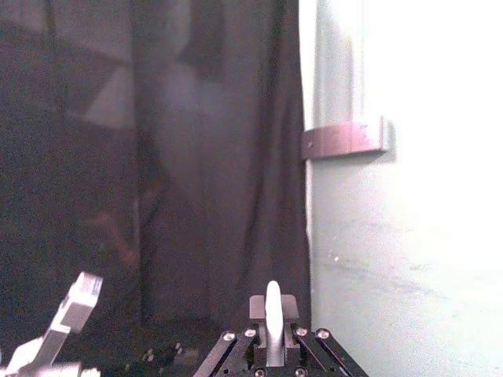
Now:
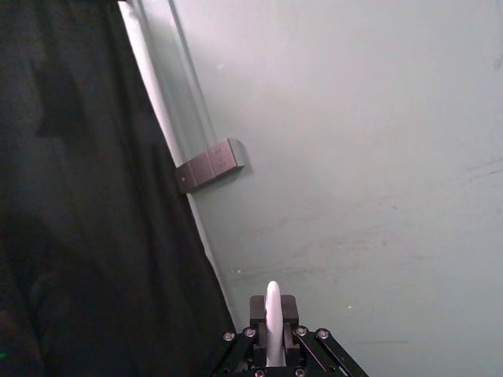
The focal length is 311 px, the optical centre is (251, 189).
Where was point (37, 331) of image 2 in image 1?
[142, 244]
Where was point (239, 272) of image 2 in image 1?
[336, 259]
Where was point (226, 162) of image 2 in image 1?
[369, 141]
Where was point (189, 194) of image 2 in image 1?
[309, 161]
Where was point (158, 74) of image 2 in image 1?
[318, 25]
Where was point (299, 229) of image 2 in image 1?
[431, 242]
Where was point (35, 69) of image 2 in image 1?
out of view
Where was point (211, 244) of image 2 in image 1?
[315, 220]
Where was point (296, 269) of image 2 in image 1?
[408, 282]
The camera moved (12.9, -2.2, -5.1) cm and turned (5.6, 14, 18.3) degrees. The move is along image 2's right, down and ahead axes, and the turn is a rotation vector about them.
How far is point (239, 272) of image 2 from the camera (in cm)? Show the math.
Same point in image 1: (336, 259)
Lens distortion: small
Corrected for the turn = (336, 259) rotated by (-5.6, -14, -18.3) degrees = (282, 269)
Shift in x = 282 - 239 = 43 px
Pixels from centre = 282 - 251 = 31 px
Depth = (focal length × move right - pixels from centre × move ahead) / shift = (311 × 12.9 - 31 × (-5.1)) / 43 = (4011.9 - (-158.1)) / 43 = 4170 / 43 = 97.0 cm
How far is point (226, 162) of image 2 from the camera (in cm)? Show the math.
Same point in image 1: (369, 141)
Lens distortion: small
Corrected for the turn = (369, 141) rotated by (-5.6, -14, -18.3) degrees = (273, 152)
Shift in x = 273 - 226 = 47 px
Pixels from centre = 273 - 251 = 22 px
Depth = (focal length × move right - pixels from centre × move ahead) / shift = (311 × 12.9 - 22 × (-5.1)) / 47 = (4011.9 - (-112.2)) / 47 = 4124.1 / 47 = 87.7 cm
